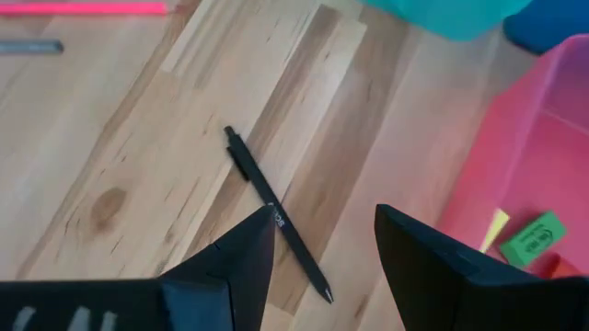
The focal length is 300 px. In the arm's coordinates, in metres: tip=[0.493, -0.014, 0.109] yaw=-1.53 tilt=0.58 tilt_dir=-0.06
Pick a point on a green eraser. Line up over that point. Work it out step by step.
Green eraser: at (532, 240)
Where the gripper would land: (305, 224)
Offset right in the picture ~ 0.167 m
Offset up in the picture ~ -0.011 m
Picture right, in the arm's axes = (cos(yaw), sin(yaw)) = (cos(-1.53), sin(-1.53)) = (0.041, -0.999)
Picture up, in the arm's axes = (-sin(yaw), cos(yaw)) = (0.999, 0.041)
Move = offset right * picture right + offset up * picture up = 0.167 * (0.041, -0.999) + (-0.011) * (0.999, 0.041) = (-0.004, -0.167) m
New position = tip + move = (0.493, -0.014) + (-0.004, -0.167) = (0.489, -0.181) m
Length of the move = sqrt((-0.004)**2 + (-0.167)**2) = 0.167 m
Already lined up (within 0.02 m)? 0.167 >= 0.02, so no
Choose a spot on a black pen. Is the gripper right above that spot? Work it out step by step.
Black pen: at (297, 245)
Where the gripper would land: (305, 224)
Offset right in the picture ~ -0.006 m
Offset up in the picture ~ -0.015 m
Picture right, in the arm's axes = (cos(yaw), sin(yaw)) = (cos(-1.53), sin(-1.53)) = (0.041, -0.999)
Picture up, in the arm's axes = (-sin(yaw), cos(yaw)) = (0.999, 0.041)
Move = offset right * picture right + offset up * picture up = -0.006 * (0.041, -0.999) + (-0.015) * (0.999, 0.041) = (-0.015, 0.005) m
New position = tip + move = (0.493, -0.014) + (-0.015, 0.005) = (0.478, -0.009) m
Length of the move = sqrt((-0.015)**2 + 0.005**2) = 0.016 m
Lined up (within 0.02 m)? 0.016 < 0.02, so yes
